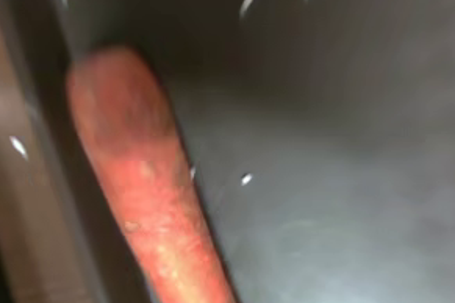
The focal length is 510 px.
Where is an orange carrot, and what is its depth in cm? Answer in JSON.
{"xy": [122, 114], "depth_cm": 14.3}
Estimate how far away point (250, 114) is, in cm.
16.7
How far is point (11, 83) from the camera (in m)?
0.172
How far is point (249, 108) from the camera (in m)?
0.167
